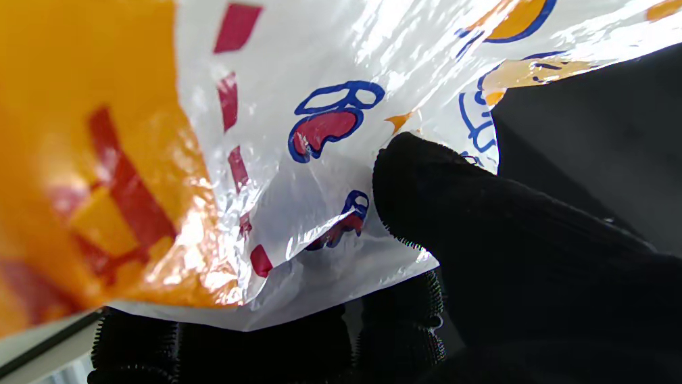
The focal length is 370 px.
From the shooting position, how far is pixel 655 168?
198.9 cm

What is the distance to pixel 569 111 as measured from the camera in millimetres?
2113

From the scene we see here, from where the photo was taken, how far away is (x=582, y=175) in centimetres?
193.2

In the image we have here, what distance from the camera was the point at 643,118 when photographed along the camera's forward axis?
2142mm

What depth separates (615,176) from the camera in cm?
194.2

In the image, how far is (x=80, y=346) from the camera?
66.3cm

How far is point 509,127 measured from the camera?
6.637 feet

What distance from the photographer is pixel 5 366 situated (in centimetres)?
65.3
